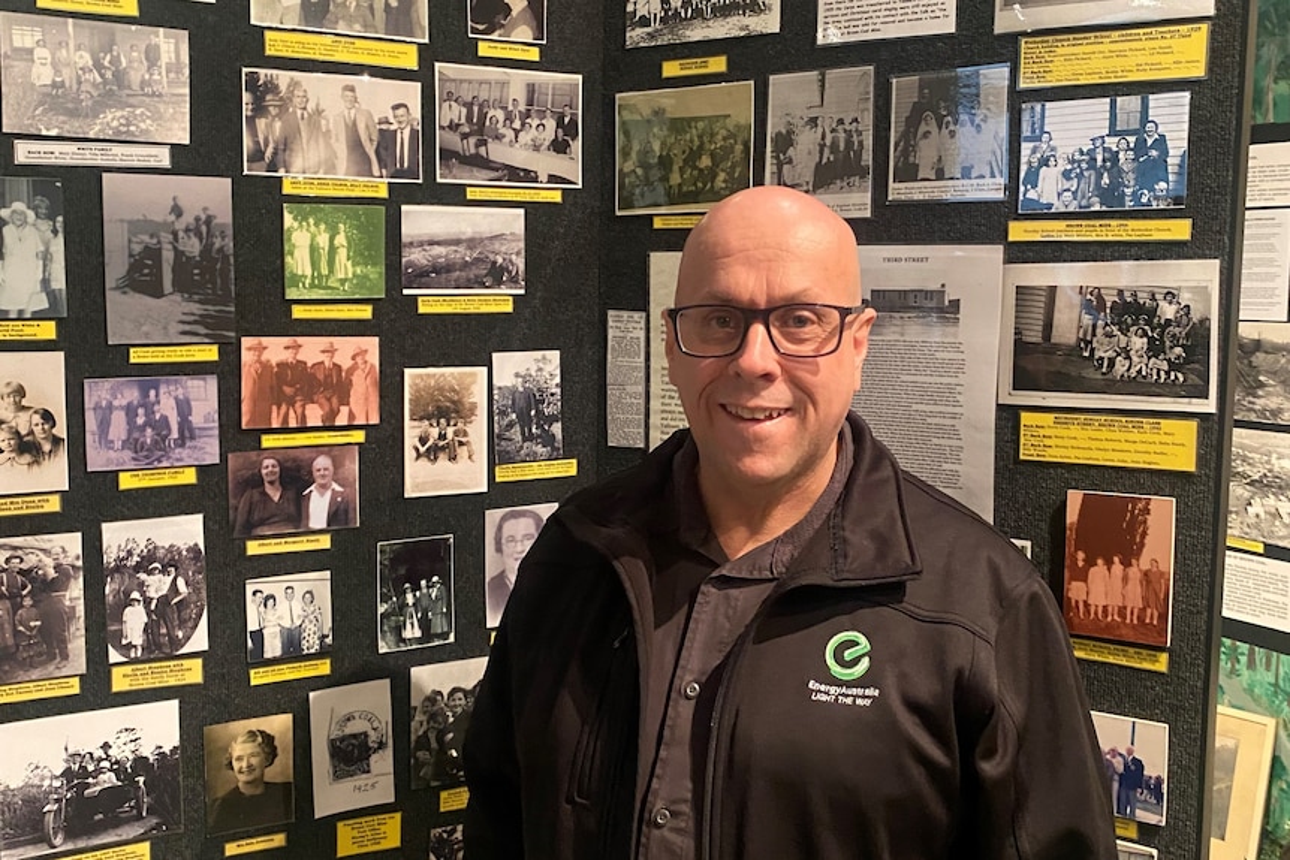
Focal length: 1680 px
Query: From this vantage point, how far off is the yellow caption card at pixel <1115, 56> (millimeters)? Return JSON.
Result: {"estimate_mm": 2199}
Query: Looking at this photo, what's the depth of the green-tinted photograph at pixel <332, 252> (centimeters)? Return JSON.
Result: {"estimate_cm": 243.8}
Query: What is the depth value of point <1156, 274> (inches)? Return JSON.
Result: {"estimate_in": 86.3}
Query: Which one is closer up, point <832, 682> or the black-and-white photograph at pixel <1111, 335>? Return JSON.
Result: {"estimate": "point <832, 682>"}
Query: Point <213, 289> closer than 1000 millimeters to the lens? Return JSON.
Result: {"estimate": false}
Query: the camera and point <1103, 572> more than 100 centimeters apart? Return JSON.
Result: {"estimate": true}
